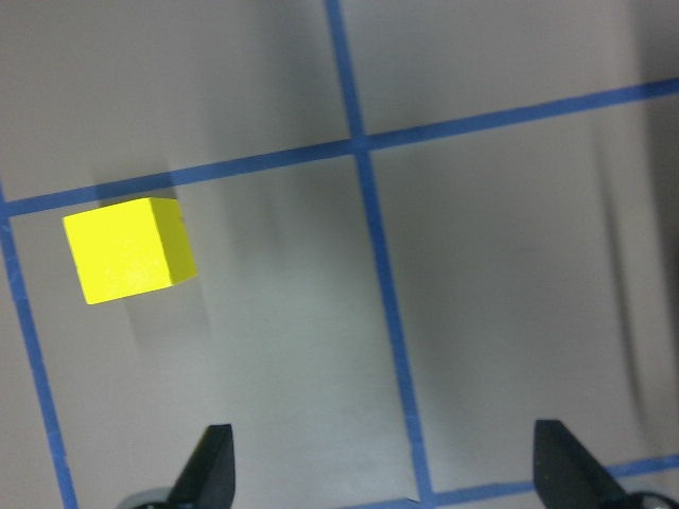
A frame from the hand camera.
The camera is separated from the spot at <285, 54> by 311 millimeters.
The camera is separated from the spot at <637, 107> by 312 millimeters.
The camera is separated from the spot at <497, 182> by 315 millimeters.
The camera is separated from the spot at <295, 420> by 327 millimeters.
The camera is separated from the spot at <645, 431> by 325 millimeters.
The camera is separated from the spot at <152, 485> by 331 millimeters.
distance from the spot at <645, 431> to the spot at <112, 194> is roughly 383 millimeters
The camera depth at the spot at <112, 194> is 318 millimeters.
